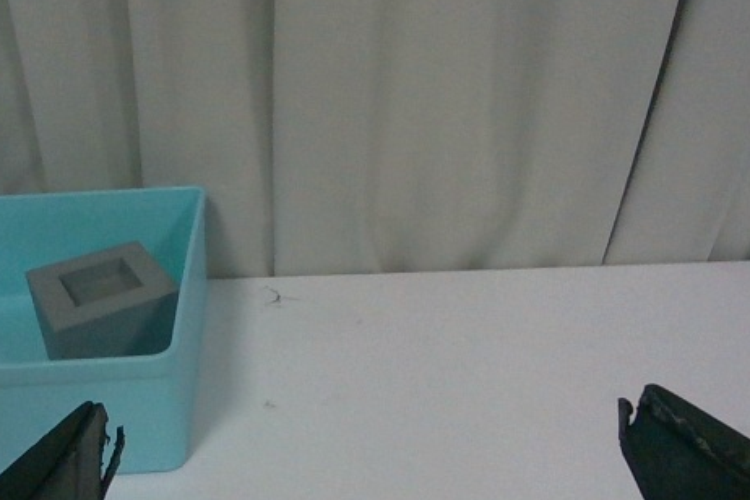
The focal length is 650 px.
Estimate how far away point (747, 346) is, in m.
0.53
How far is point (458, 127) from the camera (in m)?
0.56
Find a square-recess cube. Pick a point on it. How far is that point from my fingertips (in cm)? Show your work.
Where the fingertips would meet: at (340, 408), depth ≈ 10.0 cm
Square-recess cube: at (106, 304), depth ≈ 44.5 cm
Ahead = object depth − fingertip depth = 44.5 − 10.0 = 34.5 cm
Right of the fingertips ≈ -13.4 cm
Down from the fingertips ≈ 0.6 cm
Distance = √(ahead² + right² + down²) = √(34.5² + (-13.4)² + 0.6²) = 37.0 cm
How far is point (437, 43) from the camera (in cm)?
51.4
